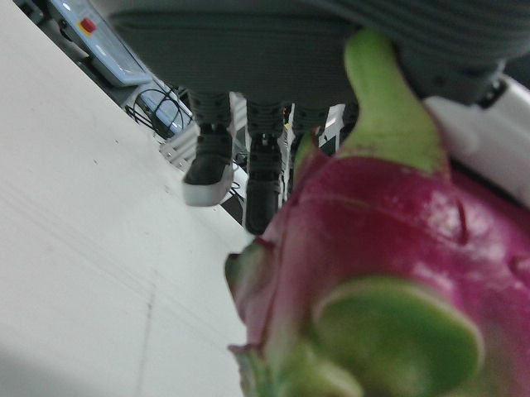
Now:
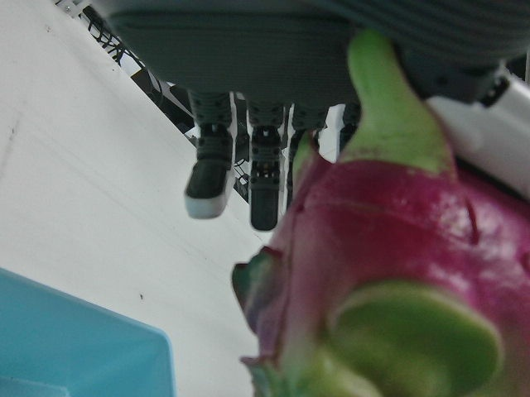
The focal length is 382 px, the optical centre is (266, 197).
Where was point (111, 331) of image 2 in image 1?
out of view
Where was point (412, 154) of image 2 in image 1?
moved
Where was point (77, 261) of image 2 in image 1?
out of view
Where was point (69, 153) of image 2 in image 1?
[192, 316]
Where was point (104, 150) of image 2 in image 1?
[217, 301]
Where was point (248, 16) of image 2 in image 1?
moved
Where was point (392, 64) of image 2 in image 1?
moved
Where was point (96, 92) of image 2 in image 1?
[205, 239]
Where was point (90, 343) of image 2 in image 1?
out of view
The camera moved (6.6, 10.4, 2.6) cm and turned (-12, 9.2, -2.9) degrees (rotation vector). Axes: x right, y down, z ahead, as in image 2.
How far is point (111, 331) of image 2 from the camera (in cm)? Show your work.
Same point in image 1: out of view, so can't triangulate
Depth by eye ≈ 29.5 cm
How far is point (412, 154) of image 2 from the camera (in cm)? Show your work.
Same point in image 1: it moved, so can't triangulate
Depth by eye ≈ 7.5 cm
